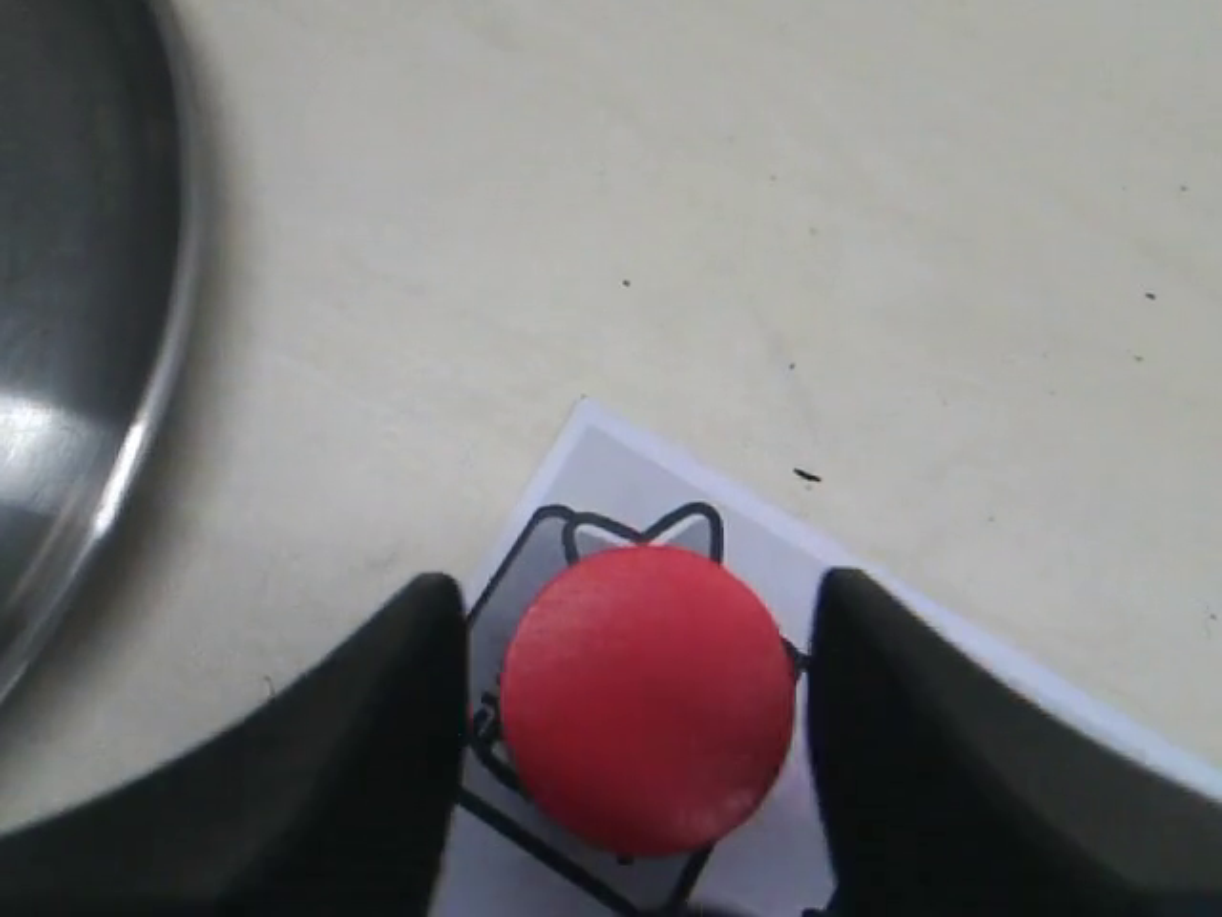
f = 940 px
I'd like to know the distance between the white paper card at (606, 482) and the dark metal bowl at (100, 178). ~113 millimetres
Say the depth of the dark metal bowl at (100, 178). ~182 millimetres
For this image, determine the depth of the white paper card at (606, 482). ~170 millimetres
